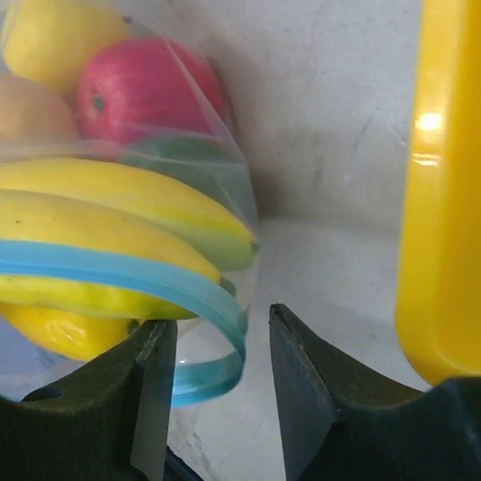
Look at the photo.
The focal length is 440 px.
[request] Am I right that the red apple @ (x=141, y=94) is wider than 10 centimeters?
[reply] nope
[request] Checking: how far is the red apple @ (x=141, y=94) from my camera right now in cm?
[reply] about 20.7 centimeters
